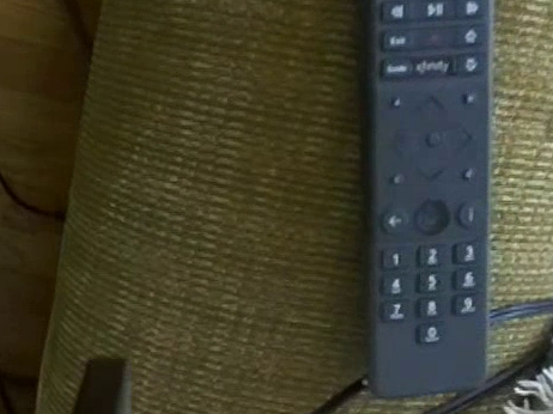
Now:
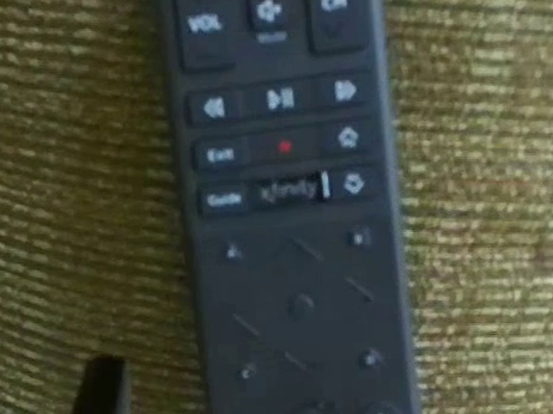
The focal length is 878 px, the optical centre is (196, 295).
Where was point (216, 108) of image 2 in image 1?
[398, 12]
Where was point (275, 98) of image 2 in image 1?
[432, 9]
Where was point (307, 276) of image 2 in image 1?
[437, 120]
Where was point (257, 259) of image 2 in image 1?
[411, 107]
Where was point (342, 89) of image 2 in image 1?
[470, 7]
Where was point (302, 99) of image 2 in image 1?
[447, 11]
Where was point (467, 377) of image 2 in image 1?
[501, 204]
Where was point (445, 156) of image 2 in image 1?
[506, 58]
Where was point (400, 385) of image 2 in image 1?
[483, 191]
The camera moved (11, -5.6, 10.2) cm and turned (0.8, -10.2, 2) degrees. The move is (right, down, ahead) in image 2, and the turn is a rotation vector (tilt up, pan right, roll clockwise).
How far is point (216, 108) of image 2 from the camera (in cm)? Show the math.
In image 1: (398, 12)
Lens distortion: small
With the camera's turn undone = (398, 12) rotated by (-0.8, 10.2, -2) degrees = (559, -1)
Disparity in x = 559 - 216 = 343 px
Pixels from centre = 559 - 196 = 363 px
Depth = (focal length * move right - pixels from centre * move ahead) / disparity = (878 * 11 - 363 * 10.2) / 343 = (9658 - 3702.6) / 343 = 5955.4 / 343 = 17.4 cm
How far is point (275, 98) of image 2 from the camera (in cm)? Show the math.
In image 1: (432, 9)
Lens distortion: small
With the camera's turn undone = (432, 9) rotated by (-0.8, 10.2, -2) degrees = (597, -7)
Disparity in x = 597 - 275 = 322 px
Pixels from centre = 597 - 196 = 401 px
Depth = (focal length * move right - pixels from centre * move ahead) / disparity = (878 * 11 - 401 * 10.2) / 322 = (9658 - 4090.2) / 322 = 5567.8 / 322 = 17.3 cm
